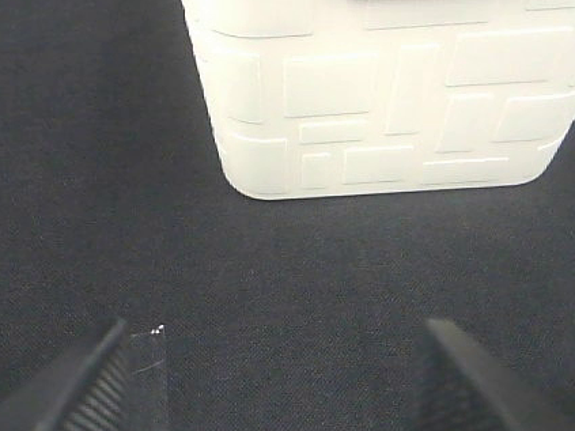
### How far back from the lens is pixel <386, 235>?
approximately 40.9 centimetres

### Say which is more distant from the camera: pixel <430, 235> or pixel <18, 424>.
pixel <430, 235>

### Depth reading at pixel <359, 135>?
approximately 37.2 centimetres

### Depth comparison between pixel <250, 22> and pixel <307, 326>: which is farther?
pixel <307, 326>

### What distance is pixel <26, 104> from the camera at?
approximately 47.8 centimetres

